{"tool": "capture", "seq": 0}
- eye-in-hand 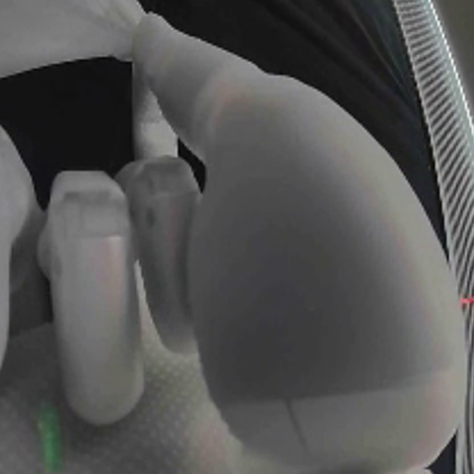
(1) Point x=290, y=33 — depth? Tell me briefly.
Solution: The picture puts point x=290, y=33 at a depth of 2.8 ft.
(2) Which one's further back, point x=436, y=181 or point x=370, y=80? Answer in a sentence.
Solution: Of the pair point x=436, y=181 and point x=370, y=80, the one farther out is point x=436, y=181.
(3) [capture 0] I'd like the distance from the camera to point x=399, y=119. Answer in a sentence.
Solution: Relative to the camera, point x=399, y=119 sits at a depth of 3.9 ft.
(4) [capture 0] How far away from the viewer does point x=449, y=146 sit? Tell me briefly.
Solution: The distance from the camera to point x=449, y=146 is 4.0 ft.
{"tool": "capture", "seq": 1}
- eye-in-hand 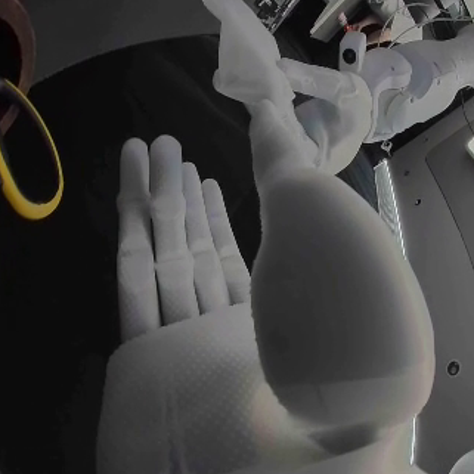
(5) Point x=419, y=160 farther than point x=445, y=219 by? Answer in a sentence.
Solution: The depth offset of point x=419, y=160 relative to point x=445, y=219 is 1.7 ft.
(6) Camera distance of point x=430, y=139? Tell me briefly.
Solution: Point x=430, y=139 lies at roughly 5.0 ft from the camera.
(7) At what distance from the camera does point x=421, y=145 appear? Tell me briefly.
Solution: Point x=421, y=145 sits 5.4 ft from the camera.
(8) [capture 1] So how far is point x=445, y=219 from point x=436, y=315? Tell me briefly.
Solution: From point x=445, y=219 to point x=436, y=315 it is 2.4 ft.
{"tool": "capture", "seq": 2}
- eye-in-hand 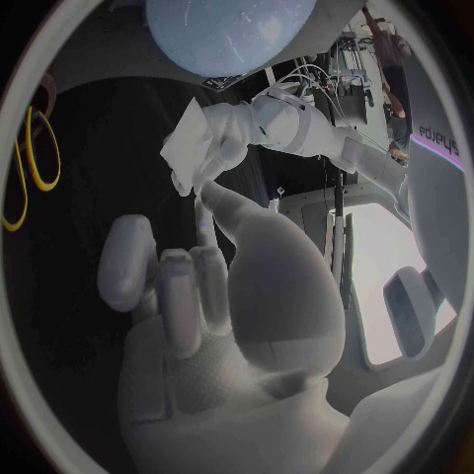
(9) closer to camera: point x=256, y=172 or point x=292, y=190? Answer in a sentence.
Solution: Between point x=256, y=172 and point x=292, y=190, the one more in the foreground is point x=256, y=172.
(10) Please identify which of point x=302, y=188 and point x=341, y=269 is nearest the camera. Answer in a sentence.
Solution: Measured from the camera, the closer of point x=302, y=188 and point x=341, y=269 is point x=341, y=269.
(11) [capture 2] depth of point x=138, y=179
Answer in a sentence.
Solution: The estimated depth of point x=138, y=179 from the camera is 1.6 ft.
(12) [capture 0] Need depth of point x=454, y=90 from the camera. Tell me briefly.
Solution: The camera sees point x=454, y=90 at a depth of 4.0 ft.
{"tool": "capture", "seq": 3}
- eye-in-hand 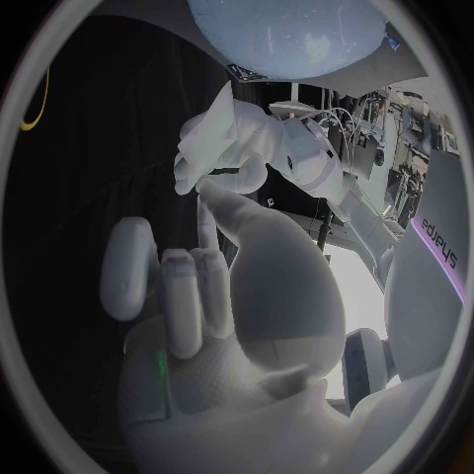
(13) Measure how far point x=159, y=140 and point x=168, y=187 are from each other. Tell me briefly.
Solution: The 3D distance between point x=159, y=140 and point x=168, y=187 comes to 0.7 ft.
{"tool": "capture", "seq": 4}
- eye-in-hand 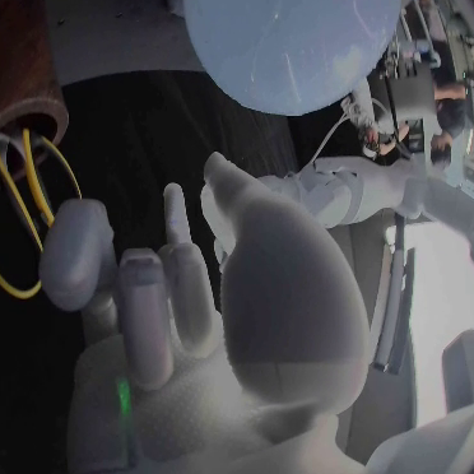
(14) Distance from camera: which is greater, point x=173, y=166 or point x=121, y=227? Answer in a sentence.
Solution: Between point x=173, y=166 and point x=121, y=227, the more distant from the lens is point x=173, y=166.
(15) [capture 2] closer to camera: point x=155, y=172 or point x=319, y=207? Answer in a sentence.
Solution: Comparing point x=155, y=172 with point x=319, y=207, the nearer to the camera is point x=155, y=172.
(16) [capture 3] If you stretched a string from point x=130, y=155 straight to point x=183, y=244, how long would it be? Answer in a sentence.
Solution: Point x=183, y=244 lies at a distance from point x=130, y=155 of about 1.8 ft.
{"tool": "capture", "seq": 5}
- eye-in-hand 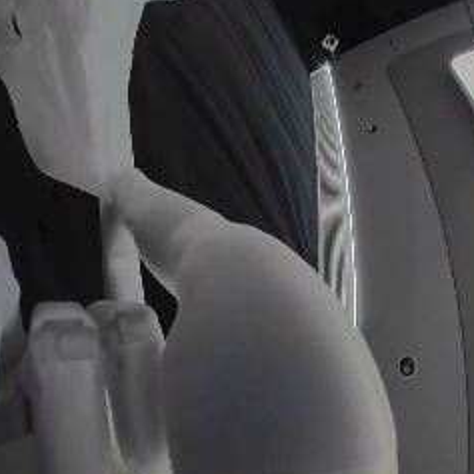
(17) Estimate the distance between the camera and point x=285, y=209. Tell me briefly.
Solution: Judging by eye, point x=285, y=209 is 4.5 ft from the camera.
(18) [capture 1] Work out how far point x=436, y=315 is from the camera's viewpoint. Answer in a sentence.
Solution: From where the picture was taken, point x=436, y=315 is about 2.9 ft away.
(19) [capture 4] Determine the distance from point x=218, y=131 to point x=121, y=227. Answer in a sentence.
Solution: The actual distance between point x=218, y=131 and point x=121, y=227 is close to 2.3 ft.
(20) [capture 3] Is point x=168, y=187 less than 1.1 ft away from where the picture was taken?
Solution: no
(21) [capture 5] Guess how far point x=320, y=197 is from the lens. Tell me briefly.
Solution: Judging by eye, point x=320, y=197 is 6.3 ft from the camera.
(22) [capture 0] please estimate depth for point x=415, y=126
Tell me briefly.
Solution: The picture puts point x=415, y=126 at a depth of 4.2 ft.
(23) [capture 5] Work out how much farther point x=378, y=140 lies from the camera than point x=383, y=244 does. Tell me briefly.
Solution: The extra depth of point x=378, y=140 over point x=383, y=244 is 1.0 ft.
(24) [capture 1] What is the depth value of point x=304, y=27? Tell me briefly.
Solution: Point x=304, y=27 is at a depth of 6.1 ft.
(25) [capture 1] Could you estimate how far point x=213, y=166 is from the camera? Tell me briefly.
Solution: In camera coordinates, point x=213, y=166 has a depth of 2.2 ft.
